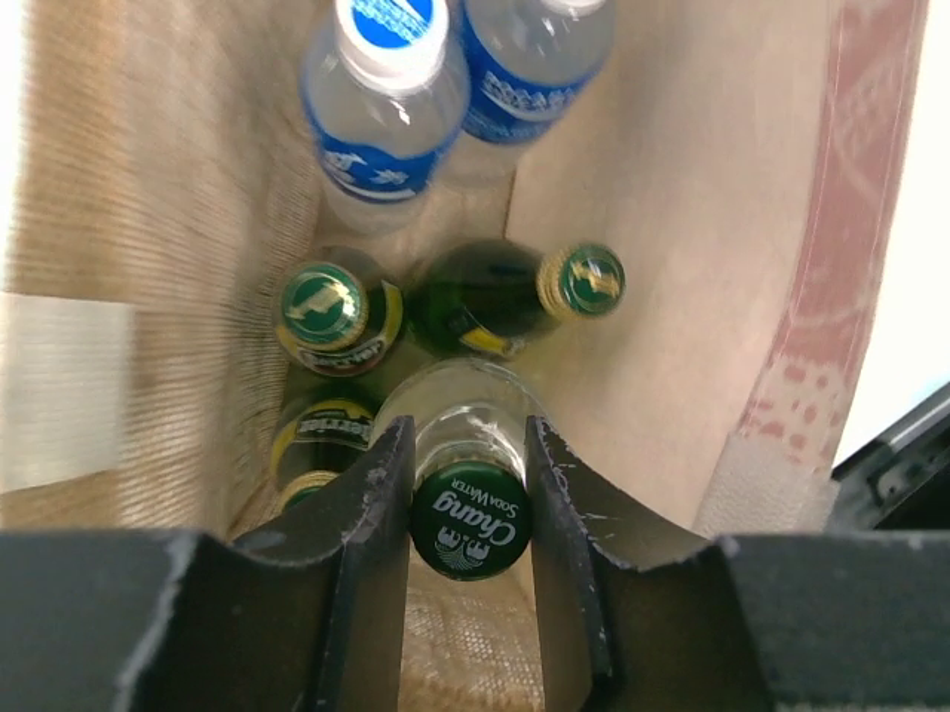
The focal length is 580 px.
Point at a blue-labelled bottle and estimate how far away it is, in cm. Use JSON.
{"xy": [383, 82], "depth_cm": 17.4}
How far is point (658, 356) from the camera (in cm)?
20.3
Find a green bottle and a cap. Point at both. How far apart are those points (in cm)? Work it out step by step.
Green bottle: at (490, 295), depth ~ 24.6 cm
Cap: at (391, 40), depth ~ 15.9 cm
Offset across the image ~ 6.8 cm
Depth offset = 24.6 - 15.9 = 8.7 cm
Straight-line distance = sqrt(offset across the image**2 + depth offset**2) = sqrt(6.8**2 + 8.7**2) = 11.0 cm
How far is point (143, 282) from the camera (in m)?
0.14
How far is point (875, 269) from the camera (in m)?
0.15
